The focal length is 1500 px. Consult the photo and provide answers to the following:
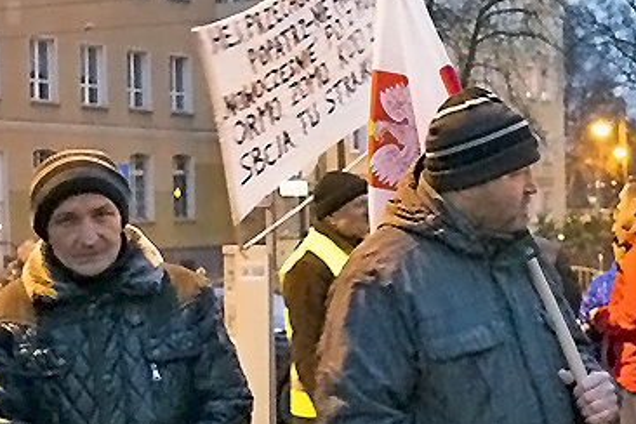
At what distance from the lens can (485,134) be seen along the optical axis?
3508 mm

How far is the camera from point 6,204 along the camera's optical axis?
37024 millimetres

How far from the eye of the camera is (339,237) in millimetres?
6063

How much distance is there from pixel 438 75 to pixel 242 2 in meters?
39.4

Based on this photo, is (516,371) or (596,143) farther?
(596,143)

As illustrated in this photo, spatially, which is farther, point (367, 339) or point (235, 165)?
point (235, 165)

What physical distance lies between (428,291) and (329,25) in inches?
236

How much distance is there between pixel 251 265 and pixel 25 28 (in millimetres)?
27833

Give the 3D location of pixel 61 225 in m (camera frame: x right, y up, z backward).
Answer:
(-0.62, -0.03, -3.68)

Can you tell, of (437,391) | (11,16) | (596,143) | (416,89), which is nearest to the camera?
(437,391)

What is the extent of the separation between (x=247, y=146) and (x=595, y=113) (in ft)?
162

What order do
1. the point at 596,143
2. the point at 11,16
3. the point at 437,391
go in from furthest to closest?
the point at 596,143
the point at 11,16
the point at 437,391

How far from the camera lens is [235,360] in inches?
151

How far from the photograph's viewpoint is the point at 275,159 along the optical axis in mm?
8992

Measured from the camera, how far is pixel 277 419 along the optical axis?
11716 mm

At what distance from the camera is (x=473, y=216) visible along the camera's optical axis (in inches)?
139

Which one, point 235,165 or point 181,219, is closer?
point 235,165

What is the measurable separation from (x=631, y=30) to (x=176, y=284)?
52.1 m

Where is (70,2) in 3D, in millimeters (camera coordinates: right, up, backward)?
(-6322, 5359, -39269)

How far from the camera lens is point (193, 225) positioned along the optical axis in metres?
44.3

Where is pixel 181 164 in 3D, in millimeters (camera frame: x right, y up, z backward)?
(-3907, 1368, -43702)

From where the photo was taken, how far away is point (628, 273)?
741 cm

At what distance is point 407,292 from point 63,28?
3676 cm
